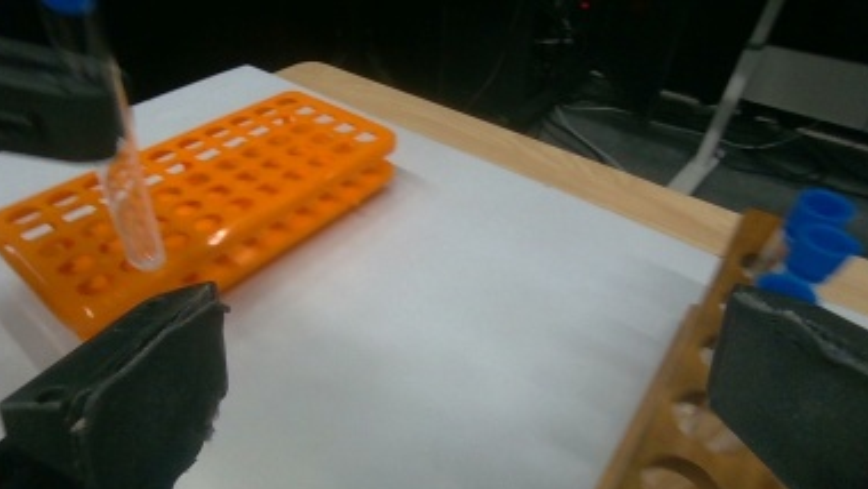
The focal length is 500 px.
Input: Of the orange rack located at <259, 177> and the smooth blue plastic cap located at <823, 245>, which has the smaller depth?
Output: the smooth blue plastic cap
